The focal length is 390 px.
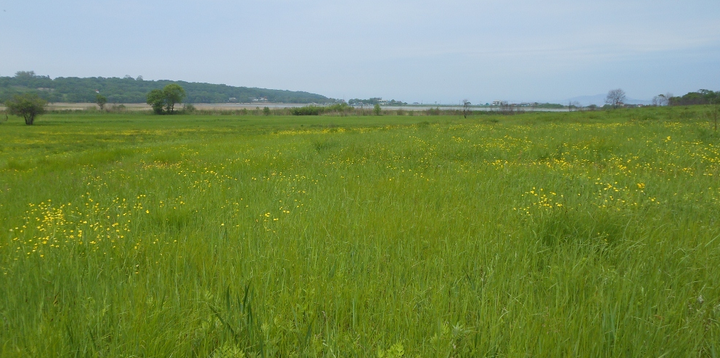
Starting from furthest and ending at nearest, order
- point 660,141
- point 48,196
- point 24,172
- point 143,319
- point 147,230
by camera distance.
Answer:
point 660,141 > point 24,172 > point 48,196 > point 147,230 > point 143,319

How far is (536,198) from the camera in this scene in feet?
20.2

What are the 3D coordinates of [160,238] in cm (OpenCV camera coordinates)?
(-230, 68, 452)

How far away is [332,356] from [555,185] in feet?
19.5

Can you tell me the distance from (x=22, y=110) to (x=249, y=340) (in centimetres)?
6335

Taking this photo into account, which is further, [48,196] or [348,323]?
[48,196]

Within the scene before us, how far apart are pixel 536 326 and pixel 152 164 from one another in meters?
11.9

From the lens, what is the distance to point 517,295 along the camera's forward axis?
3.14 metres

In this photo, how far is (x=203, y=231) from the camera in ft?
15.9

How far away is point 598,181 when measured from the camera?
23.8 feet

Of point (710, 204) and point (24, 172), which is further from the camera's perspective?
point (24, 172)

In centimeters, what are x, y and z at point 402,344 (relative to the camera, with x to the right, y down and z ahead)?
(28, 110, 260)

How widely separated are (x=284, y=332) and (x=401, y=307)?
875 millimetres

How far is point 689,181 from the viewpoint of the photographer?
274 inches

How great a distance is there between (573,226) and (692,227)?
1.50m

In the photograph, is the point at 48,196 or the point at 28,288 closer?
the point at 28,288

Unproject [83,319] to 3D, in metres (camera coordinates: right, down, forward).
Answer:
(-1.94, 0.99, 2.76)

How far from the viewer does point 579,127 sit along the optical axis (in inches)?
846

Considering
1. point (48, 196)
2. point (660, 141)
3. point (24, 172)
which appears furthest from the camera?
point (660, 141)

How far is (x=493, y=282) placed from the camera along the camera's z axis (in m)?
3.32

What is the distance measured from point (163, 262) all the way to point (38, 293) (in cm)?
95

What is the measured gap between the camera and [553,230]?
4.42 m

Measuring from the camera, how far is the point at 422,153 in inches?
490
